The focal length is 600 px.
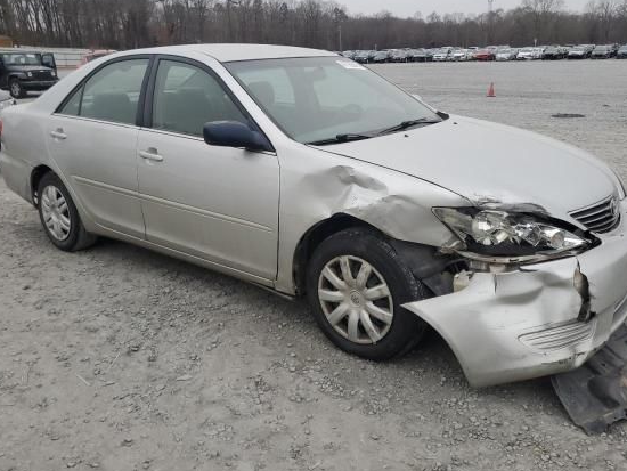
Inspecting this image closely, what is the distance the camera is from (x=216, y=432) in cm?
272

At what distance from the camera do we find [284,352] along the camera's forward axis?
3367mm

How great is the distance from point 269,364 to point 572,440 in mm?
1518

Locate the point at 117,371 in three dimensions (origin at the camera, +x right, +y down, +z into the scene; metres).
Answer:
(-1.05, 0.73, 3.24)

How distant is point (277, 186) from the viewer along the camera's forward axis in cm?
327

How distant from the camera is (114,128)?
4.23 meters

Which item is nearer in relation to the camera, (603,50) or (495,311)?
(495,311)

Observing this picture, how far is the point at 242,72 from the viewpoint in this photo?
3740 mm

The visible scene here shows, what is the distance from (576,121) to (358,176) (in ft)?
33.8

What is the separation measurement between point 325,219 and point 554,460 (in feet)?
4.93

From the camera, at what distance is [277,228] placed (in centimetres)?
331

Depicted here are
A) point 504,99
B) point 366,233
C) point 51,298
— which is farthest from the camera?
point 504,99

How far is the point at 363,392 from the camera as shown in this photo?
9.71 ft

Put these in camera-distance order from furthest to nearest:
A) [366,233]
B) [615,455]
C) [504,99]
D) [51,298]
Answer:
[504,99] > [51,298] > [366,233] > [615,455]

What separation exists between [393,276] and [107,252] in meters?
2.98

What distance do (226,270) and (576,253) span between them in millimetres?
2029

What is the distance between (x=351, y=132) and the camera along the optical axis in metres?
3.52

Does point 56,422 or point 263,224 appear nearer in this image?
point 56,422

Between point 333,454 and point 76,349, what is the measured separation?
1731 mm

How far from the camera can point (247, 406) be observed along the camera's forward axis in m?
2.91

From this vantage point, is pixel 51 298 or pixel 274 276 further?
pixel 51 298

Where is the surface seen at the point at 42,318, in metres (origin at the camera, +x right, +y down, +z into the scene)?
(-1.74, 0.53, 3.85)

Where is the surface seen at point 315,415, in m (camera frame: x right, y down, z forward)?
(0.01, 0.84, 2.82)
